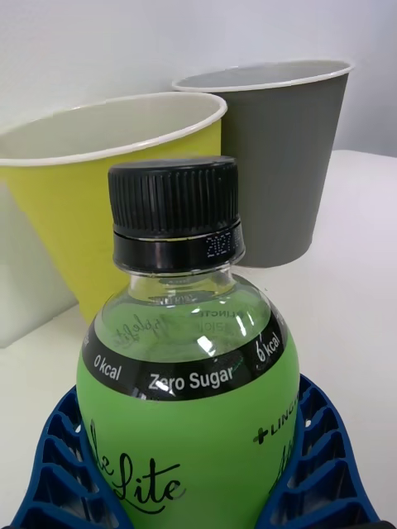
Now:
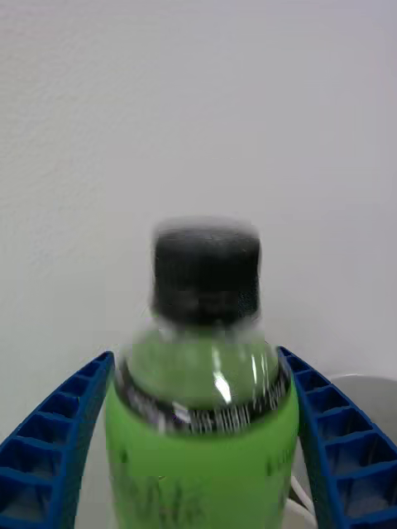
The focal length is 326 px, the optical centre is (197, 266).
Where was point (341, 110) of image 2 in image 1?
out of view
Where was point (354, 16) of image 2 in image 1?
out of view
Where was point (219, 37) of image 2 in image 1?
out of view
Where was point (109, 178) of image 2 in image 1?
out of view
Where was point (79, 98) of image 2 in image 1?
out of view
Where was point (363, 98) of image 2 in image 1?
out of view
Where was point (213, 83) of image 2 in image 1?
out of view
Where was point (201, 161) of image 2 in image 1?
out of view
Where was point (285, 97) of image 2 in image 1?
out of view
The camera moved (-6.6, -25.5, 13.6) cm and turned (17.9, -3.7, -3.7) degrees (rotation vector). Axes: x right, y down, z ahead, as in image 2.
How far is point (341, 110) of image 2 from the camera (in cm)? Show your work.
In image 1: out of view, so can't triangulate
Estimated depth ≈ 29.5 cm
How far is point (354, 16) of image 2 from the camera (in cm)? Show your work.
In image 1: out of view, so can't triangulate
Estimated depth ≈ 27.1 cm
